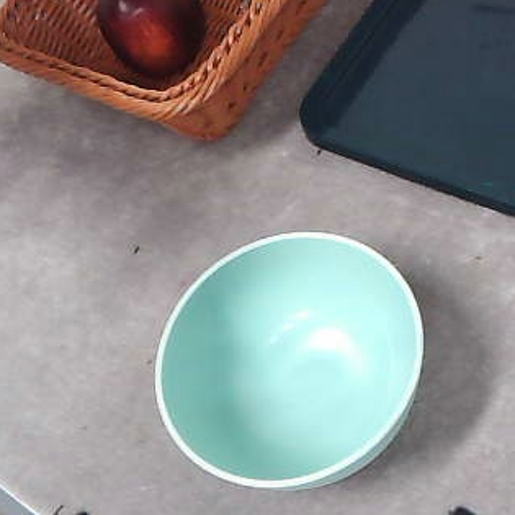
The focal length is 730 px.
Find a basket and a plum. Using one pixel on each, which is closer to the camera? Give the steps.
Basket: pixel (206, 100), depth ≈ 39.5 cm
Plum: pixel (151, 18), depth ≈ 43.8 cm
Depths: 39.5 < 43.8
Closer: basket
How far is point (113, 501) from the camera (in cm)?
37.3
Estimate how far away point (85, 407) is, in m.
0.402
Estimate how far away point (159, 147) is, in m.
0.465
